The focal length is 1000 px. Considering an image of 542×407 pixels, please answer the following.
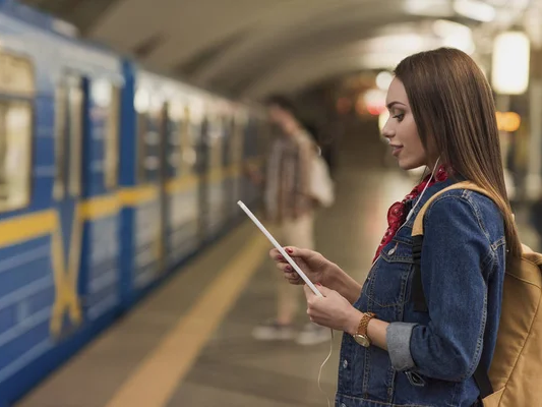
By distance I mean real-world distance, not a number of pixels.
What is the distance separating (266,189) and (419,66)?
5.53m

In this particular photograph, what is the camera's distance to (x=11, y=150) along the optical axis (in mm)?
4957

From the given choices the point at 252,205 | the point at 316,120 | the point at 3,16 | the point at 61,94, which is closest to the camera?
the point at 3,16

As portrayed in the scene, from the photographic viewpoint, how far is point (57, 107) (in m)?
5.72

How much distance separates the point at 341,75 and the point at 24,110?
4150 cm

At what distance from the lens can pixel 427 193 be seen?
207 cm

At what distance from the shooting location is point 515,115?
54.7ft

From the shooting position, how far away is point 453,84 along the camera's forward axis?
2.02m

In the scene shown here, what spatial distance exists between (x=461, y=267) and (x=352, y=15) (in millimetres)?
20836

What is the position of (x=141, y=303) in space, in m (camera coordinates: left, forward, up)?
(1.13, 8.79, -0.88)

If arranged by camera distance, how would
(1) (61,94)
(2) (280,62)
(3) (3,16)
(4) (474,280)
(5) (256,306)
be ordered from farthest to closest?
(2) (280,62)
(5) (256,306)
(1) (61,94)
(3) (3,16)
(4) (474,280)

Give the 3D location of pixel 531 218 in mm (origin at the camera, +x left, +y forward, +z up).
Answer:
(-3565, 13762, -202)

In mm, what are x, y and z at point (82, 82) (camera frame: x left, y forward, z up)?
(1224, 6512, 784)

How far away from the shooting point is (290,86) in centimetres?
3666

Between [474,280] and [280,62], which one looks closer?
[474,280]

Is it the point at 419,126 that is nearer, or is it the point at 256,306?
the point at 419,126

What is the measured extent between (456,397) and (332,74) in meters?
40.0

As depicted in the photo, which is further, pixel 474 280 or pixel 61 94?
pixel 61 94

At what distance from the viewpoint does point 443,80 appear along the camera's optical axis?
2.02 meters

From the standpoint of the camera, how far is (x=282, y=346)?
7.17 m

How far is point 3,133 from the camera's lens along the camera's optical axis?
15.9ft

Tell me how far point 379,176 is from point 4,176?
32.9m

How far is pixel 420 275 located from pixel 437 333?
0.13 meters
